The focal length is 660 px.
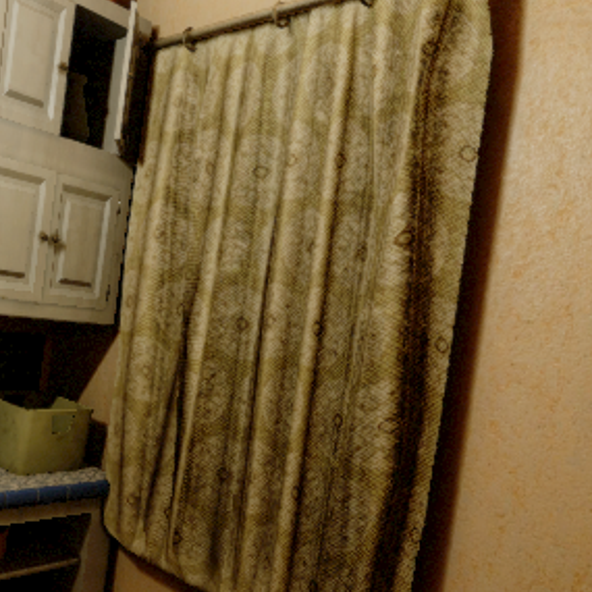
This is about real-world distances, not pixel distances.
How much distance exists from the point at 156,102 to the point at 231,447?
120cm

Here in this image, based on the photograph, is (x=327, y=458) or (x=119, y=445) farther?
(x=119, y=445)

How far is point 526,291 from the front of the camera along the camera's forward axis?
1.55 meters

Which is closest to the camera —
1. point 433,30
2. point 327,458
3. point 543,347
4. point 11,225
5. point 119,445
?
point 543,347

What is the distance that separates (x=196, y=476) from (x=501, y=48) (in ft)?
4.57

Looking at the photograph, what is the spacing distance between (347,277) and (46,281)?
3.54 ft

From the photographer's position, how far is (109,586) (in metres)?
2.36

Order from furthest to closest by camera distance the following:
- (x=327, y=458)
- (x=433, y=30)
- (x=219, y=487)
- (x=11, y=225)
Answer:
(x=11, y=225) > (x=219, y=487) > (x=327, y=458) > (x=433, y=30)

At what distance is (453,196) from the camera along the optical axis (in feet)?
5.14

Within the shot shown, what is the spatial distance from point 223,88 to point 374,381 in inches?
41.6

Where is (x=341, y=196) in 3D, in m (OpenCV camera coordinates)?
(0.11, -0.25, 1.77)

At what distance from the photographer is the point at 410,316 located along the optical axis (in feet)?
5.11

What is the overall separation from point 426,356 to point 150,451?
1.10m

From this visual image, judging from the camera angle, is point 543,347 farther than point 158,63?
No

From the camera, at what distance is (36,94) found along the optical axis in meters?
2.13

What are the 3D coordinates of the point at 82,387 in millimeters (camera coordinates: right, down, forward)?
(-871, 376, 2600)

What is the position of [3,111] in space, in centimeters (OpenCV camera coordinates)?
(-92, -57, 205)

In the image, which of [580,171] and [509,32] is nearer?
[580,171]

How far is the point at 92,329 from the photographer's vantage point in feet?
8.51

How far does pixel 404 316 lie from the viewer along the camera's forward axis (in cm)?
156

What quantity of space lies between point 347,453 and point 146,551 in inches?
36.0

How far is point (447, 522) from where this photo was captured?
1.59 metres

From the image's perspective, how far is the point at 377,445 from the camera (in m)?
1.57
